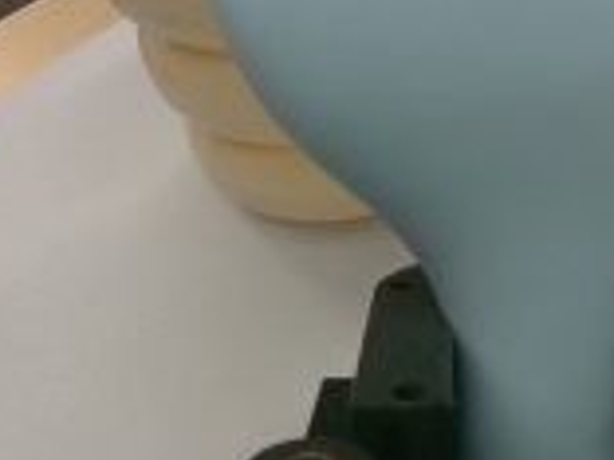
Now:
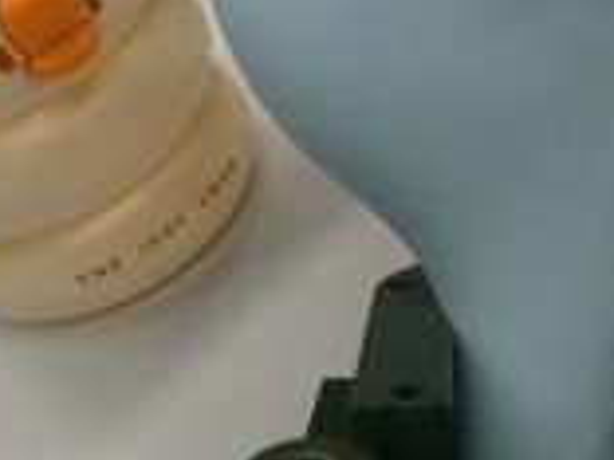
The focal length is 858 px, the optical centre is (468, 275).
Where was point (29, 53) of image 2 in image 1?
out of view
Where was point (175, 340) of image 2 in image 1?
hidden
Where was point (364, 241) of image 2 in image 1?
hidden
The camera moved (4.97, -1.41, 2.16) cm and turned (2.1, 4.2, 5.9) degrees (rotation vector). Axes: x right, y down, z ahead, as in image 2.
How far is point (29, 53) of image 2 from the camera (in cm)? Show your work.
Match in image 1: out of view, so can't triangulate
Estimated depth ≈ 17.7 cm
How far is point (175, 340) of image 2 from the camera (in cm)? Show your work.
Match in image 1: hidden, so can't triangulate
Estimated depth ≈ 23.3 cm
